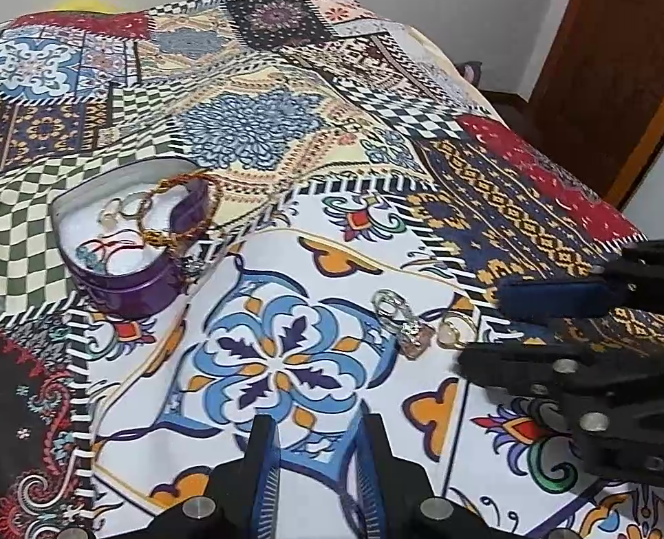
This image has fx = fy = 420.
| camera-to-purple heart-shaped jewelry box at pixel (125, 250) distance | 20.6 cm |
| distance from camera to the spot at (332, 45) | 60.9 cm |
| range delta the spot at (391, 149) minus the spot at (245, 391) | 15.3 cm |
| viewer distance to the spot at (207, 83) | 40.5 cm |
